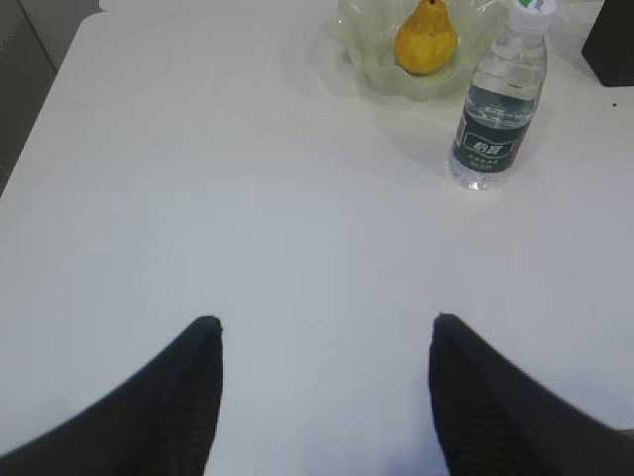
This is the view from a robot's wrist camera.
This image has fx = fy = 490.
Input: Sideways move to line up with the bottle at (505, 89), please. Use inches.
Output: 5.9 in to the right.
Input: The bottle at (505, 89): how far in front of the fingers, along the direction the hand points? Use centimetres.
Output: About 31.2 cm.
